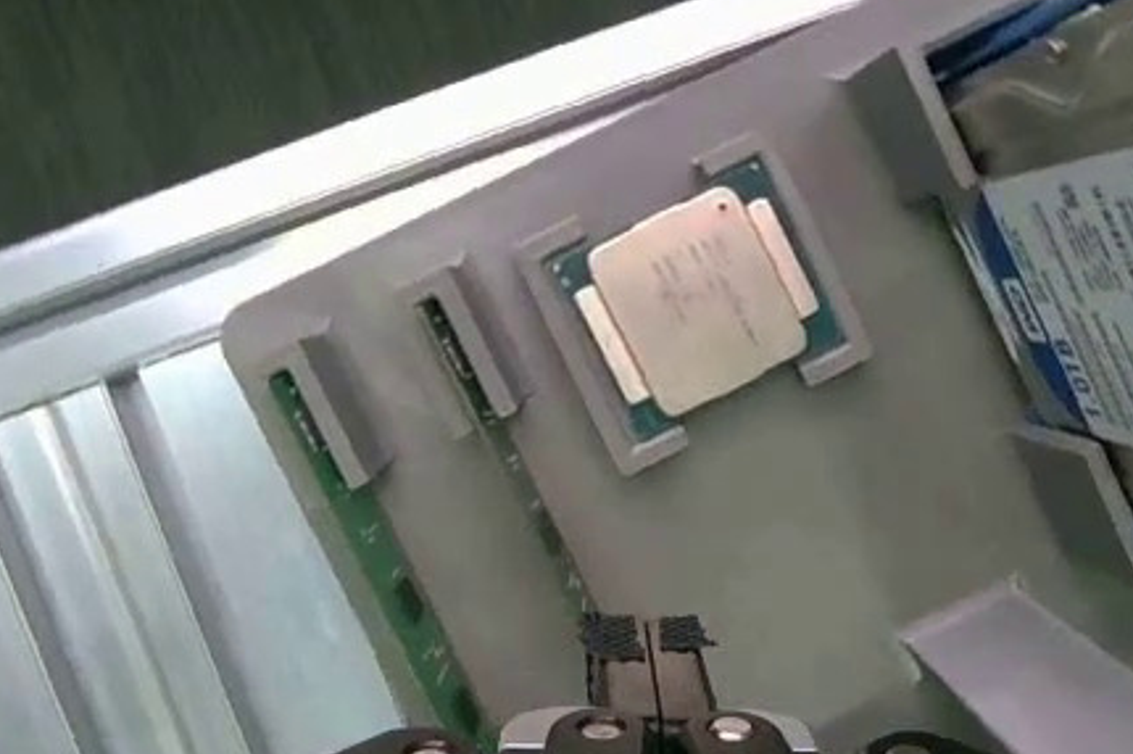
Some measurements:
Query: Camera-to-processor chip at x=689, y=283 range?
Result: 9 inches.
